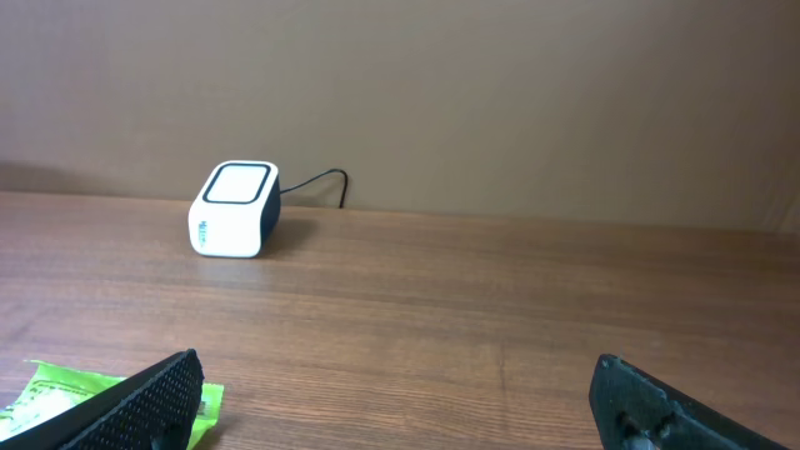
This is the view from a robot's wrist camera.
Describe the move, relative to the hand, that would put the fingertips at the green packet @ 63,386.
23.4 centimeters left, 14.9 centimeters down and 13.5 centimeters forward from the fingertips.
